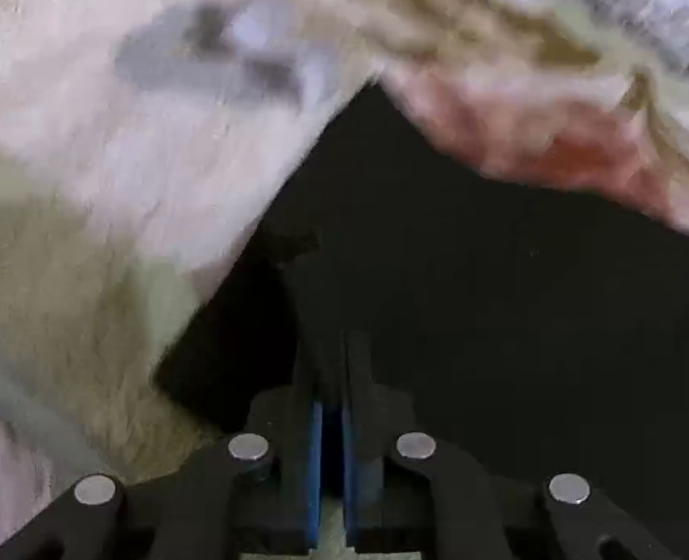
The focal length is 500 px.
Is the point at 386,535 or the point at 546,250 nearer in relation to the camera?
the point at 386,535

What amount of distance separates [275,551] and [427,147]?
0.518 feet

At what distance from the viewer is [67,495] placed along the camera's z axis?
6.3cm

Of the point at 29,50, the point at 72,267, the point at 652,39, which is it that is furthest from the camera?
the point at 652,39

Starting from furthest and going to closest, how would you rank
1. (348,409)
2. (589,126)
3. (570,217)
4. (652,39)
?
(652,39)
(589,126)
(570,217)
(348,409)

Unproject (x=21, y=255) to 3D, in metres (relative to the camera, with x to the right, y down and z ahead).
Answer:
(-0.085, -0.004, 0.110)

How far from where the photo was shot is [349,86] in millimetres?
183

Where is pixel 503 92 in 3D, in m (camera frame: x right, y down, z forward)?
(0.095, -0.108, 0.267)

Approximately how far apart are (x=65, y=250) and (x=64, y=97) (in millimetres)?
65

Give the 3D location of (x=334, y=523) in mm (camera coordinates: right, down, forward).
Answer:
(-2, 57, 106)

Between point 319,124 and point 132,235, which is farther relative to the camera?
point 319,124

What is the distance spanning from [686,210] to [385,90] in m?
0.215

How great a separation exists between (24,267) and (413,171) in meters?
0.131

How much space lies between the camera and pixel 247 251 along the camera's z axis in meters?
0.133

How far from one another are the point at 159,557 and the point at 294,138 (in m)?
0.132

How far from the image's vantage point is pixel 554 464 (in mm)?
129

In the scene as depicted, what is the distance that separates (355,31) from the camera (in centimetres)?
19.5

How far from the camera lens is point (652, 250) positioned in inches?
7.49

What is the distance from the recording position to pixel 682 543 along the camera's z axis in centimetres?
12.2

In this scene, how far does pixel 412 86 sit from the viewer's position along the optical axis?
0.217m

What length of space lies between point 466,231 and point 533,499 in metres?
0.106

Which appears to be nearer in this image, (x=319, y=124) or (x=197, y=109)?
(x=197, y=109)

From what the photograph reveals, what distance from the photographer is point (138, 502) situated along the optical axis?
0.224 ft
